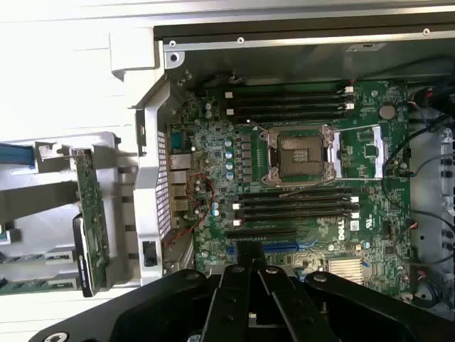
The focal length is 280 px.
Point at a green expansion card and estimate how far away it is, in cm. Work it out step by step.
Location: (89, 224)
Edge pixels: (79, 149), (97, 291)
Size in pixels = √((97 - 79)² + (291 - 149)²) = 143 px
Physical size ≈ 16.2 cm
Distance = focal length × physical size / size in pixels = 280 × 16.2 / 143 = 31.7 cm
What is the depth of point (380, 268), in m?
0.364
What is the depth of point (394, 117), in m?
0.352
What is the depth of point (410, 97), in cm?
35.1
